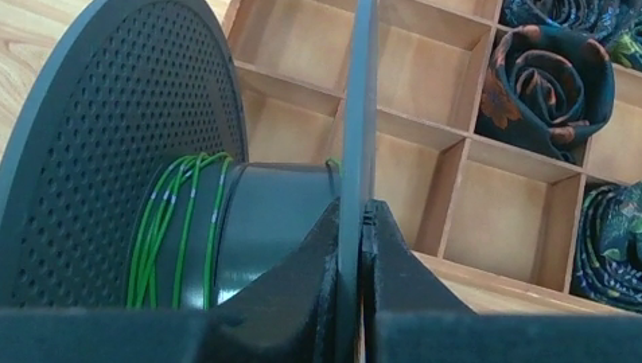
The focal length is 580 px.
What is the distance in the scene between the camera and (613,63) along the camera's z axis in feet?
1.28

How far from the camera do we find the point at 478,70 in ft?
1.25

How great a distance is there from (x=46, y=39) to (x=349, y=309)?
0.39m

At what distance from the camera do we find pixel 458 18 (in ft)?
1.28

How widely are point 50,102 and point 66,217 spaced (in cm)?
2.5

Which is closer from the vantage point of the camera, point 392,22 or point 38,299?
point 38,299

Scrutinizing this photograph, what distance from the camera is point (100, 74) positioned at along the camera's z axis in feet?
0.47

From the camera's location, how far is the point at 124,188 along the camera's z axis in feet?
0.51

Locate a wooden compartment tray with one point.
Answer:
(452, 264)

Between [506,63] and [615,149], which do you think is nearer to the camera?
[506,63]

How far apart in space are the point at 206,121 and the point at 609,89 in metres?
0.28

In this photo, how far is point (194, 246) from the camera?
16.3 cm

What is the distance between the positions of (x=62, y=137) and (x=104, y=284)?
0.127ft

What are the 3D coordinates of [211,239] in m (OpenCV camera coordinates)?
(-0.029, 0.016, 0.162)

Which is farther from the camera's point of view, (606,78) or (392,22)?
(392,22)

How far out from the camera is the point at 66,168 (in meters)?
0.13

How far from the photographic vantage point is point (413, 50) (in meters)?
0.43

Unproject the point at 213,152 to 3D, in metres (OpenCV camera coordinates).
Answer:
(-0.037, -0.010, 0.207)
